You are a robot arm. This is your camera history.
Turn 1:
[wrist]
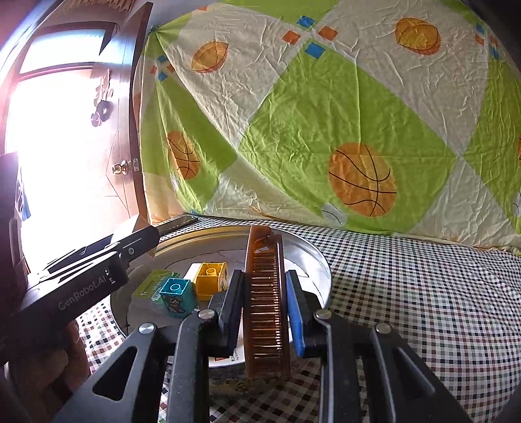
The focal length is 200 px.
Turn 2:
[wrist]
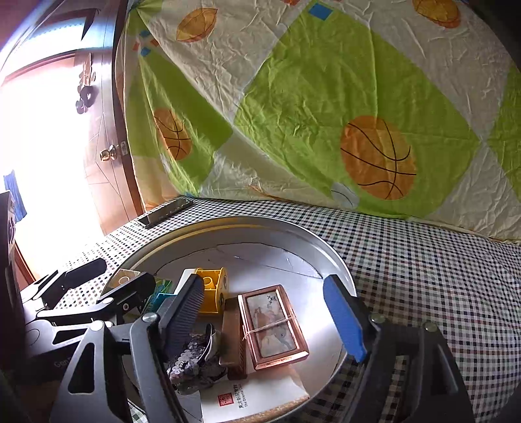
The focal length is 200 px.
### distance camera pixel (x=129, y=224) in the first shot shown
Roughly 15.1 centimeters

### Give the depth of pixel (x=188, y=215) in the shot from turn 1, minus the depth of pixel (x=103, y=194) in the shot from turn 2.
-18.5 centimeters

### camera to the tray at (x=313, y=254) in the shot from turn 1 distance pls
Roughly 25.8 centimeters

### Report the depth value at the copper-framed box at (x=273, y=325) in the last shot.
Roughly 14.5 centimeters

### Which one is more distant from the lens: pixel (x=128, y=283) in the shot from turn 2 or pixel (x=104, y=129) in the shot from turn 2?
Pixel (x=104, y=129) in the shot from turn 2

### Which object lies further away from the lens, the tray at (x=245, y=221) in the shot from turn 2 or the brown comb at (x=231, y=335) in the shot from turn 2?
The tray

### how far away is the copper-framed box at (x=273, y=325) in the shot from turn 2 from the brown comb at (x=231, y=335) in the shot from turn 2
Roughly 3.7 centimeters

